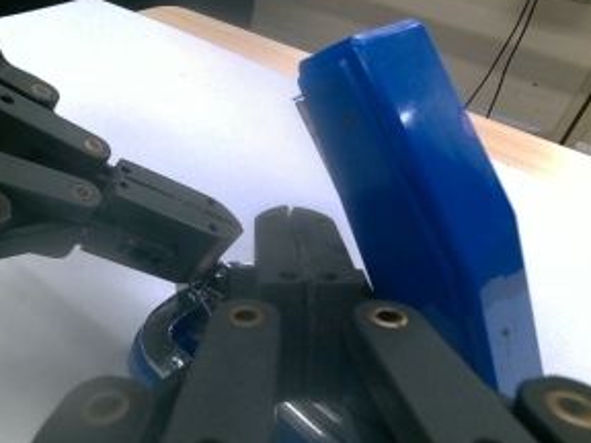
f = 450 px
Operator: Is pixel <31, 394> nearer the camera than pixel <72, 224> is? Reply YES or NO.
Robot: NO
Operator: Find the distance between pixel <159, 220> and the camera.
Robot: Looks like 11.2 cm.
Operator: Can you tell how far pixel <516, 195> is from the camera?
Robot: The camera is 24.8 cm from pixel <516, 195>.
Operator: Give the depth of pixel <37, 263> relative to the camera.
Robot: Estimated at 16.8 cm.
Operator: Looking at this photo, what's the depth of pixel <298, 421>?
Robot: Approximately 10.6 cm.
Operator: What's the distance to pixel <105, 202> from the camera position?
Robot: It's 10.6 cm away.
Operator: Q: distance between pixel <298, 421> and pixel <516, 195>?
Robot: Around 19.3 cm, point to point.
